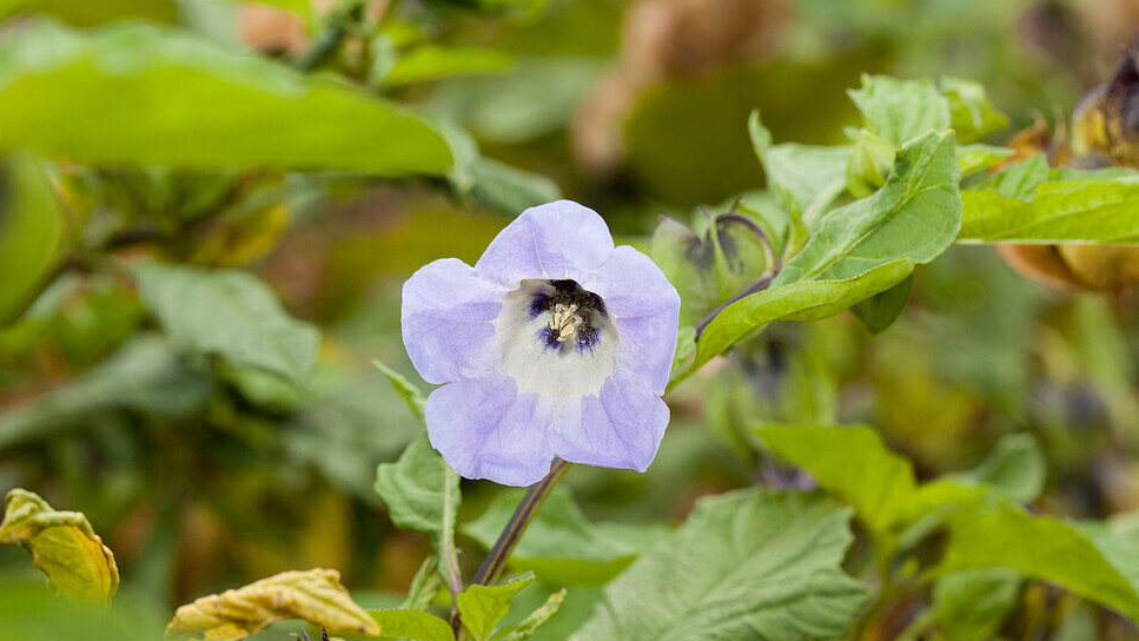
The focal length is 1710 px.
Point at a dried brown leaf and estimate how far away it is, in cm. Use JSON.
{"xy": [271, 609], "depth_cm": 21.3}
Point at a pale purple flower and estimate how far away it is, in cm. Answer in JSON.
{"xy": [544, 349], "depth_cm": 25.4}
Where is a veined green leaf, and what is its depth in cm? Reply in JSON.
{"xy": [174, 106], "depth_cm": 19.9}
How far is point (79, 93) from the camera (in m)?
0.20
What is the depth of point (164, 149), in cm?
20.4
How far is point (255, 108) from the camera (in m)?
0.20
